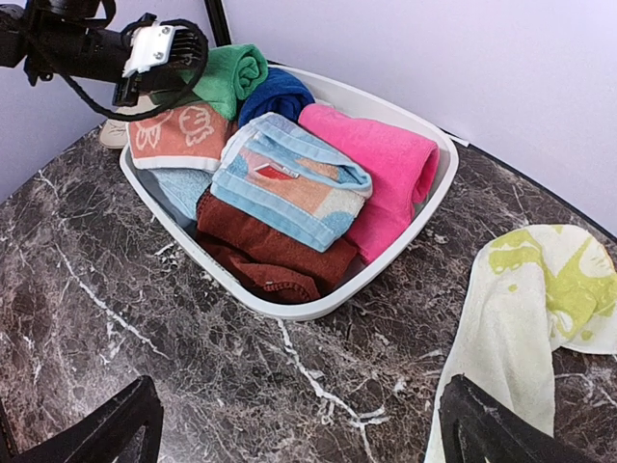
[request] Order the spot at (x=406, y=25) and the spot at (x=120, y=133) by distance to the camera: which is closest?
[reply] the spot at (x=406, y=25)
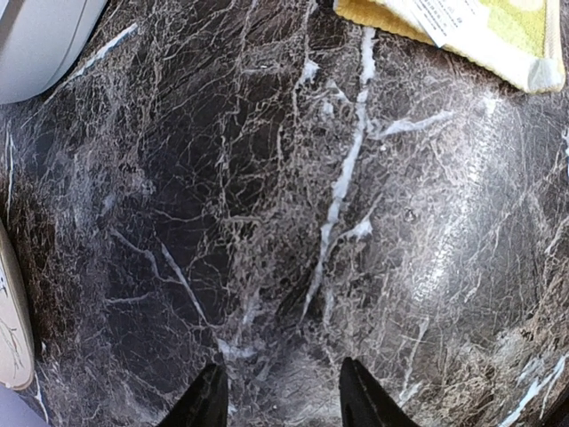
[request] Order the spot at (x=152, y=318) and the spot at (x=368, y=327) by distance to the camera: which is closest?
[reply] the spot at (x=368, y=327)
